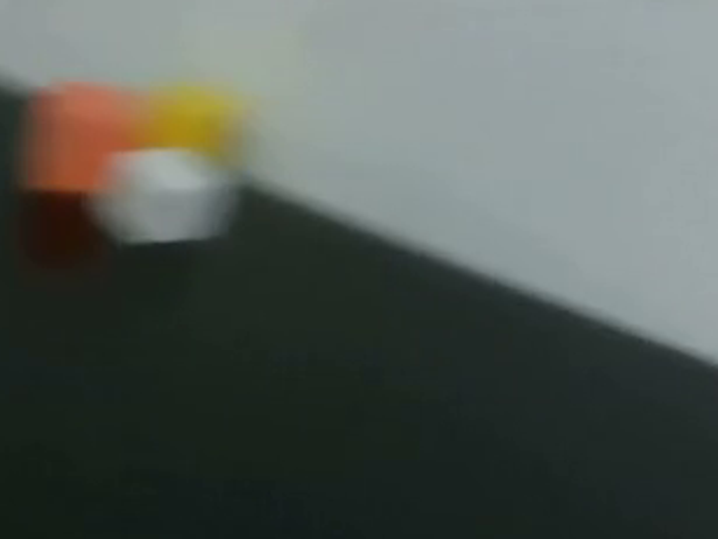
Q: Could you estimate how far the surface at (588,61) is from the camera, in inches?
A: 26.1 in
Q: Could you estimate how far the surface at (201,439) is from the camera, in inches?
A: 19.5 in
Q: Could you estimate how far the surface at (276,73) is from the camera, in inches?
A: 27.6 in
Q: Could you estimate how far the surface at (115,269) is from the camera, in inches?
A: 22.8 in
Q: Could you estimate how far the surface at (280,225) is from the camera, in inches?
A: 26.1 in
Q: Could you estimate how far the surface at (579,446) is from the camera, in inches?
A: 23.1 in
